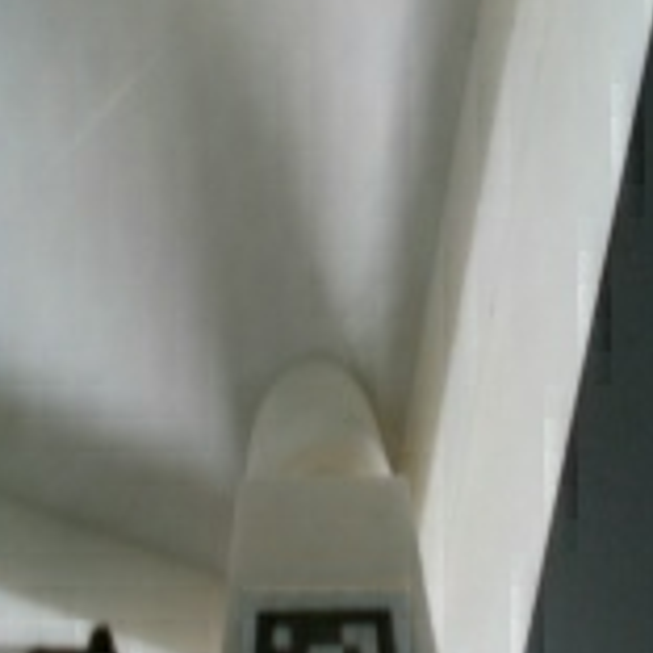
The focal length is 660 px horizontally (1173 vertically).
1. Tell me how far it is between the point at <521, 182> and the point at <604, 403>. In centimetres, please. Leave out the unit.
6
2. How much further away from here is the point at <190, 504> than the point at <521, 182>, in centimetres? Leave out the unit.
3
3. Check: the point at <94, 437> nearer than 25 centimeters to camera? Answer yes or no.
Yes.
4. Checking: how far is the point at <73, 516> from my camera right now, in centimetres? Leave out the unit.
15
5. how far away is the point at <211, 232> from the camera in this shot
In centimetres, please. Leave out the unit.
15
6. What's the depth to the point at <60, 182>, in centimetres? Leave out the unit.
14
